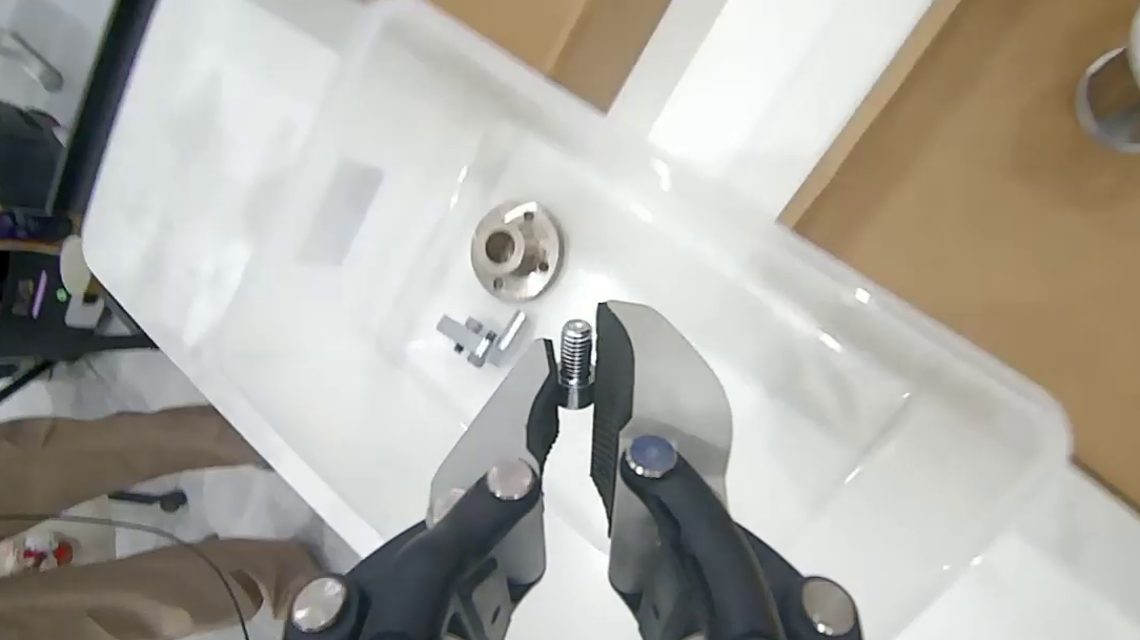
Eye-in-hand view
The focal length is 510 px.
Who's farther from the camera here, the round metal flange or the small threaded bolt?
The round metal flange.
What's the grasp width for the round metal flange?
About 5.2 cm.
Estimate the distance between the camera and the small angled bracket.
About 28.6 cm.
